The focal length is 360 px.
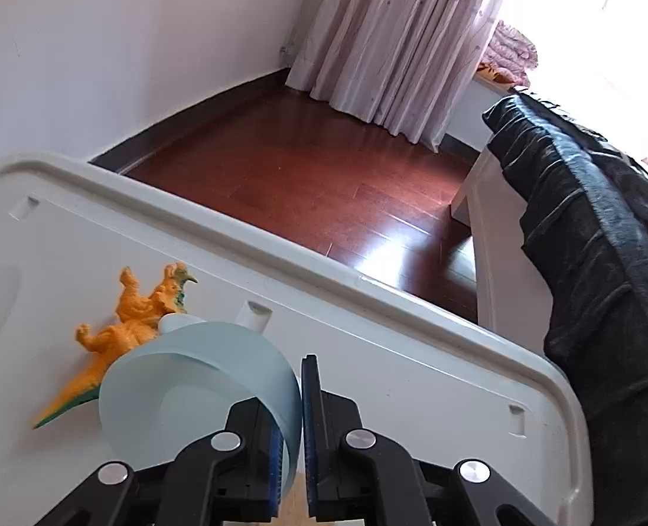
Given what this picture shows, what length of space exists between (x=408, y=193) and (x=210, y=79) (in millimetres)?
811

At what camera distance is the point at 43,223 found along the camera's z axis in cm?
23.0

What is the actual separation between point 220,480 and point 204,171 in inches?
40.52

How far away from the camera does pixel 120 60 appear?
64.4 cm

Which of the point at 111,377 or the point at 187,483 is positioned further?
the point at 111,377

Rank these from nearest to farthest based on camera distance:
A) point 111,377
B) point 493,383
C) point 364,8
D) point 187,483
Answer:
point 187,483 < point 111,377 < point 493,383 < point 364,8

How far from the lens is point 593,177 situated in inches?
18.49

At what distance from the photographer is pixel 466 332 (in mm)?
293

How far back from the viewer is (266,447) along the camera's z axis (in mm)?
74

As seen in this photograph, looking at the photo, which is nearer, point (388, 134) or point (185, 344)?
point (185, 344)

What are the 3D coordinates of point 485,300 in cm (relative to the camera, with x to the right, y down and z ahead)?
(35.8, 7.9, 74.4)

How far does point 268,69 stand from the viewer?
1.534 meters

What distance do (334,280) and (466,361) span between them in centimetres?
13.0

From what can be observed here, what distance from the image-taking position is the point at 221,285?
9.95 inches

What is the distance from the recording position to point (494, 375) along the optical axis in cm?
27.6

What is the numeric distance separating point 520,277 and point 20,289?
2.430ft

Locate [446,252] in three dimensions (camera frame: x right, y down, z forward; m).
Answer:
(0.387, -0.034, 1.099)
